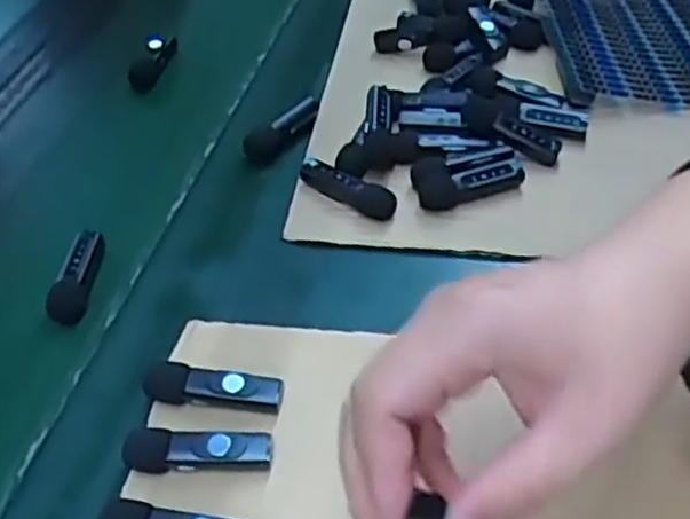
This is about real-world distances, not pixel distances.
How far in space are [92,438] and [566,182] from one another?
1.018 ft

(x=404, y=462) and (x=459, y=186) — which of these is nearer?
(x=404, y=462)

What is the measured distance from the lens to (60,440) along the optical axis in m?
0.38

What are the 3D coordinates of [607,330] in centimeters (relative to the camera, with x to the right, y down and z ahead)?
(8.0, 2.2, 24.5)

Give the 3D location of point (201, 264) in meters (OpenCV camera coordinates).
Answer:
(-0.080, 0.003, 0.453)

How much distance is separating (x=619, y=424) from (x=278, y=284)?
0.24 meters

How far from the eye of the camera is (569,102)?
53.2 centimetres

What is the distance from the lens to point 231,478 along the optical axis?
353 mm

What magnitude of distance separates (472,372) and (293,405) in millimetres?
150

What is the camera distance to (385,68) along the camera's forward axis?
1.943 ft

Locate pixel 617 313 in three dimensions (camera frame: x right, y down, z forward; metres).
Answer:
(0.085, 0.017, 0.248)

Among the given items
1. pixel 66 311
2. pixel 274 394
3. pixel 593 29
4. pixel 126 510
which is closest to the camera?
pixel 126 510

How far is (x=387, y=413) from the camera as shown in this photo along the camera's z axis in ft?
0.78

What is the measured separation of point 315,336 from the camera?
405 mm

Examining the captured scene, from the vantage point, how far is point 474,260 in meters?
0.45

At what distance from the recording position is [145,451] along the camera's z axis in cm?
35.4

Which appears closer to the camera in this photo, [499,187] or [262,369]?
[262,369]

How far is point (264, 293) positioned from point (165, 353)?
0.07 m

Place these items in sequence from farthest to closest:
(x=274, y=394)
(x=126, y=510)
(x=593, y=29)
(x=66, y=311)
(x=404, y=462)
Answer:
(x=593, y=29) > (x=66, y=311) > (x=274, y=394) > (x=126, y=510) > (x=404, y=462)

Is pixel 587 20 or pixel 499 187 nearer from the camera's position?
pixel 499 187

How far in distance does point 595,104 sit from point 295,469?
32.1 cm

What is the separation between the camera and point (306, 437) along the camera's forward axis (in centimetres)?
35.7

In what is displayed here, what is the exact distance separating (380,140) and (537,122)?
0.348 ft
